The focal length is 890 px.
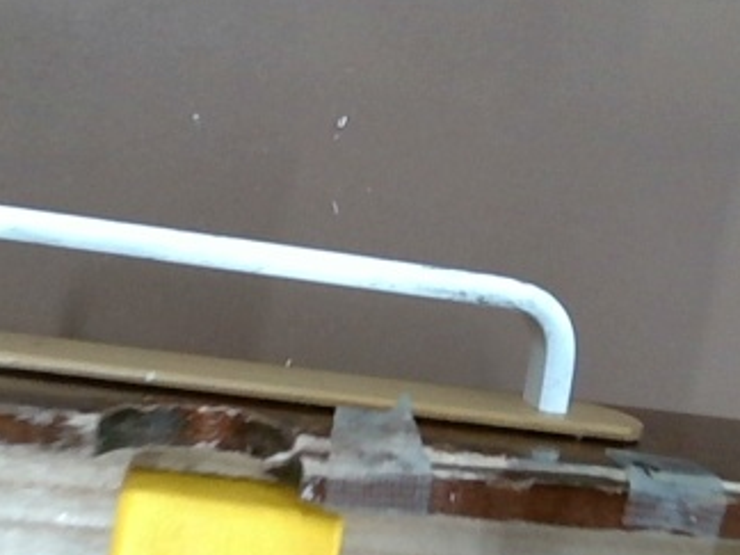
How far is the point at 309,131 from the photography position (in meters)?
0.34

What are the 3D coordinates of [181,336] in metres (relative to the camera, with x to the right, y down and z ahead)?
(-0.073, 0.023, 0.340)

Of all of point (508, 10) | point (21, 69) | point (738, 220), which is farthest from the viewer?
point (738, 220)

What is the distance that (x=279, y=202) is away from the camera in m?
0.34

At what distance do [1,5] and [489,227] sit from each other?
199 mm

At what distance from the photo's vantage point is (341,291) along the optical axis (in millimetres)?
347

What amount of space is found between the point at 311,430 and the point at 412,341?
178 millimetres

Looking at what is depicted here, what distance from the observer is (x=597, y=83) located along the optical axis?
0.35 m

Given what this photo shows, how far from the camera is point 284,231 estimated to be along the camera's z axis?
0.34 metres

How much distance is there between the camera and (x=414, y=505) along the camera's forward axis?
170mm

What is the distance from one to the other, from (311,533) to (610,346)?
0.22m

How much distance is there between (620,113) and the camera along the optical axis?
35.2 centimetres

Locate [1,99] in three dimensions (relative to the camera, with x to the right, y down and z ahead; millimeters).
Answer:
(-135, -65, 317)

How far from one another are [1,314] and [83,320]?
0.100ft

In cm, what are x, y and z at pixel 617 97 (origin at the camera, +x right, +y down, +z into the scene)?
(9.6, -7.0, 35.1)

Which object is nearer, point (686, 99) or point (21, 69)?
point (21, 69)

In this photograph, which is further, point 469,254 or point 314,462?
point 469,254

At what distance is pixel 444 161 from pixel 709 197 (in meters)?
0.11

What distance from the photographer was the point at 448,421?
19.9 cm

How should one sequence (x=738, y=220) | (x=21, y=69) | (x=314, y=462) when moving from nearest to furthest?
(x=314, y=462) < (x=21, y=69) < (x=738, y=220)

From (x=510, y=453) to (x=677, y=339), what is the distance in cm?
21.2

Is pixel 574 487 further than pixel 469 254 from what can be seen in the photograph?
No

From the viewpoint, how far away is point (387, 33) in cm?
33.4
